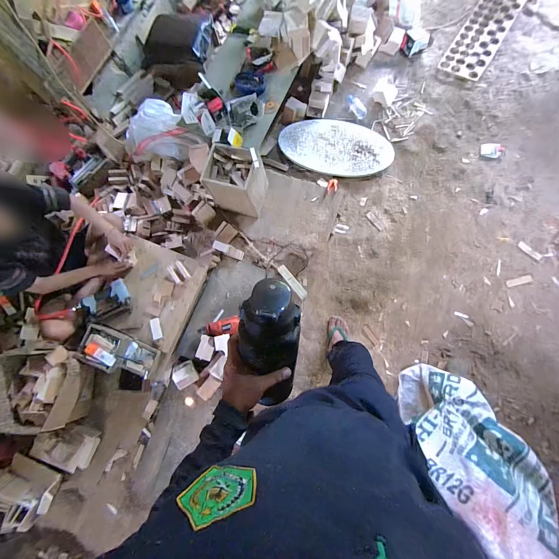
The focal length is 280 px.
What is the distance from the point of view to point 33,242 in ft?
4.212

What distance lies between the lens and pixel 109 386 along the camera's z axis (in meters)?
1.333

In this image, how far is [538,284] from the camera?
1333 mm

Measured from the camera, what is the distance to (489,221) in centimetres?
139.1

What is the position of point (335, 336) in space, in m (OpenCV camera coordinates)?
(0.262, 0.265, 1.290)

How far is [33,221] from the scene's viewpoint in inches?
48.63

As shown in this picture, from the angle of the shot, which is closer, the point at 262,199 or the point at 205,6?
the point at 262,199

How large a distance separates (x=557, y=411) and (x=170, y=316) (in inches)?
69.98

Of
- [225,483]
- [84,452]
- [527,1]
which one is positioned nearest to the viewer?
[225,483]

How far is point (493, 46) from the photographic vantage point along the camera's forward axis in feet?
5.073

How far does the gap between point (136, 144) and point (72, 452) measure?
5.080 feet

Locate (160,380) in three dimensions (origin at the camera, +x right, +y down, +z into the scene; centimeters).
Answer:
(-57.7, 48.9, 134.9)

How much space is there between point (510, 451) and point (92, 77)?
2.622m

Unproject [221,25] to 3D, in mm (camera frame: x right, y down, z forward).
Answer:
(-368, -1597, 1744)

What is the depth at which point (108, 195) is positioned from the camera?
1542 millimetres

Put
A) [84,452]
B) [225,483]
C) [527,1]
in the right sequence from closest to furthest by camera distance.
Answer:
[225,483] < [84,452] < [527,1]

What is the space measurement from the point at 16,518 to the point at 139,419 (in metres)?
0.655

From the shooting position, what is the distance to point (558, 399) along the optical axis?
1.233 meters

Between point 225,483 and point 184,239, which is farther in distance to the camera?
point 184,239

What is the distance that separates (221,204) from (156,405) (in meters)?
1.059

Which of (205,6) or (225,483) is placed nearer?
(225,483)

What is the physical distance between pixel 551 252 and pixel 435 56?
1219 millimetres

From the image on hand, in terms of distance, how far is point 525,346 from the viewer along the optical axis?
1.298 meters
